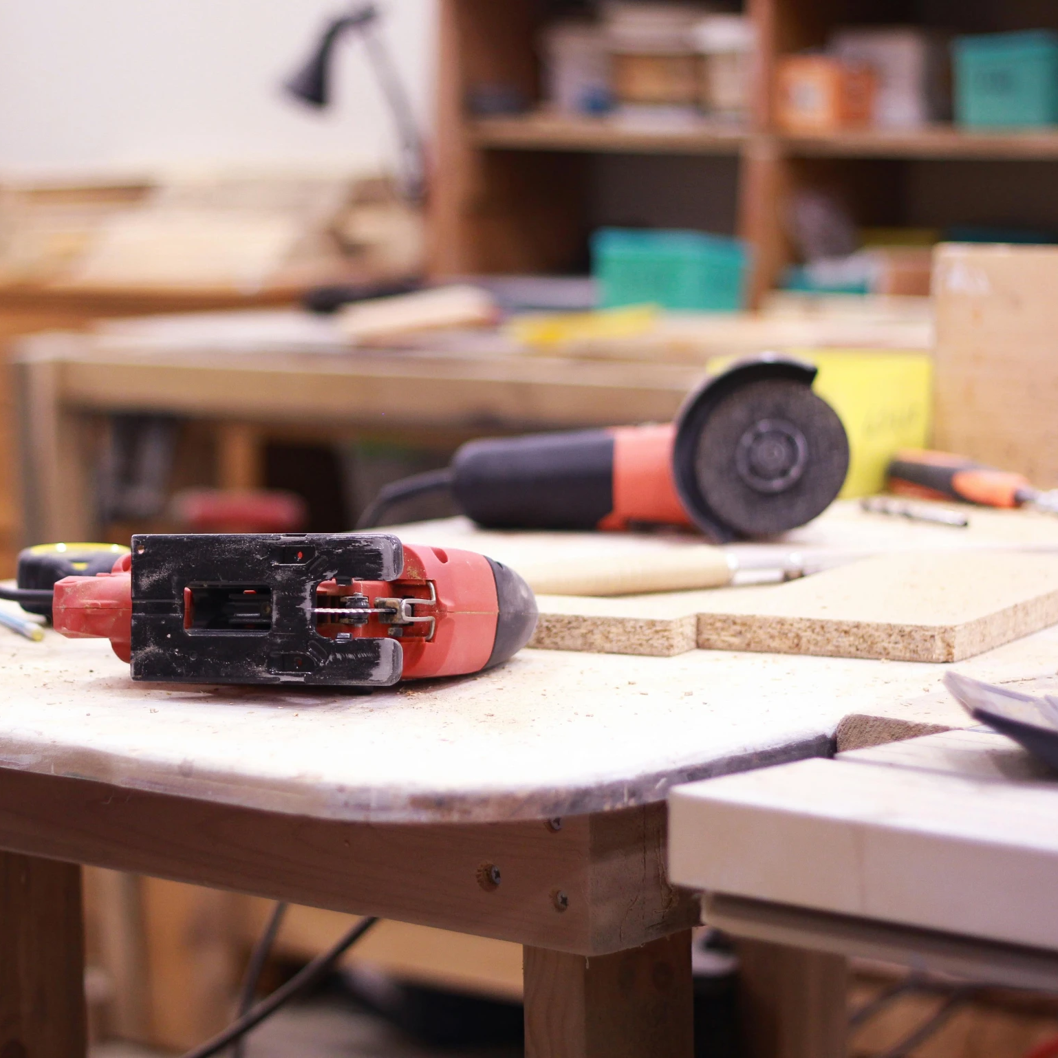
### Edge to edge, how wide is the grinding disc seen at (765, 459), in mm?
107 millimetres

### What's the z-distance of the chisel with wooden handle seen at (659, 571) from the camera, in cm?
154.8 centimetres

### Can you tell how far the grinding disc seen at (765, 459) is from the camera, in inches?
65.9 inches

